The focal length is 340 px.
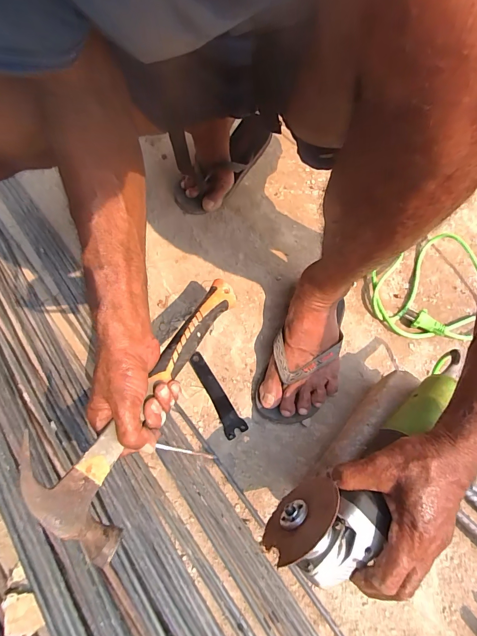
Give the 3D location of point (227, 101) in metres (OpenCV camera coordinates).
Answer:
(-0.014, -0.277, 0.432)

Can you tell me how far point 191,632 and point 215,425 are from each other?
22.5 centimetres

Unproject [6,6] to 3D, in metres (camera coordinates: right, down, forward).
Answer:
(-0.151, -0.203, 0.220)

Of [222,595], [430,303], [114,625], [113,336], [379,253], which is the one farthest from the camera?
[430,303]

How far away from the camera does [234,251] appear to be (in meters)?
0.623

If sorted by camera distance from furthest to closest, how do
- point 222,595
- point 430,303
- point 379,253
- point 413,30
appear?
1. point 430,303
2. point 222,595
3. point 379,253
4. point 413,30

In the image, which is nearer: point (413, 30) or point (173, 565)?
point (413, 30)

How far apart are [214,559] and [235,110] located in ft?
1.912

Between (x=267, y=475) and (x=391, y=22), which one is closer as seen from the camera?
(x=391, y=22)

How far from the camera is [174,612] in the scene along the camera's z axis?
0.381 meters

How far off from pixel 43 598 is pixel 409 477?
0.419 metres

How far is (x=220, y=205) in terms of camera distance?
649 millimetres

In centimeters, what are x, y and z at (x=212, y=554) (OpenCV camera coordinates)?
(-3.3, 29.8, 42.5)

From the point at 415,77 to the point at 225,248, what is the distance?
0.488m

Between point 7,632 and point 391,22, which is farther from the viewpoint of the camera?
point 7,632

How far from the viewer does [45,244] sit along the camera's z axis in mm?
625

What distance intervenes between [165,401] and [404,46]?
0.329 m

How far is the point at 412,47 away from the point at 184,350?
33.1cm

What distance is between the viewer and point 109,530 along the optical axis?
0.950 feet

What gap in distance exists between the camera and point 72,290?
1.903 feet

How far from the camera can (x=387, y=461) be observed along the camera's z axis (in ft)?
1.004

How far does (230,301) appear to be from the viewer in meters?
0.473

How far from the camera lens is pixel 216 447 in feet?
1.557
